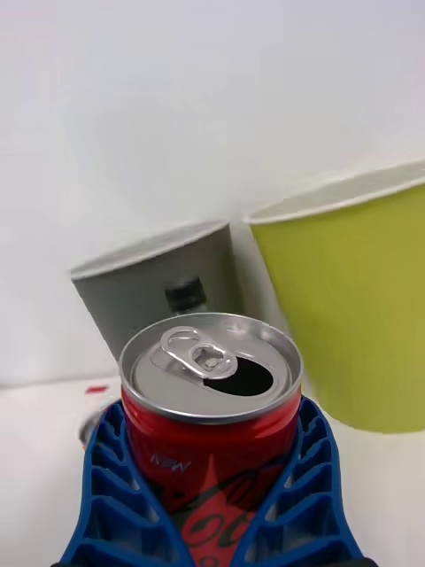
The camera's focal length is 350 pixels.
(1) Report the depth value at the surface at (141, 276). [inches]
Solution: 12.9 in
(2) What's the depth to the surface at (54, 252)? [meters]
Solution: 0.564 m
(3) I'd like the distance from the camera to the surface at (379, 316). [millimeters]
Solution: 287 mm
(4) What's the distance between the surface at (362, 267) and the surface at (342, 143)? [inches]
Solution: 7.8 in
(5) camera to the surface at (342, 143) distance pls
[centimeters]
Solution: 39.9 cm
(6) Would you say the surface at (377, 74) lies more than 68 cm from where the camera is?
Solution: no
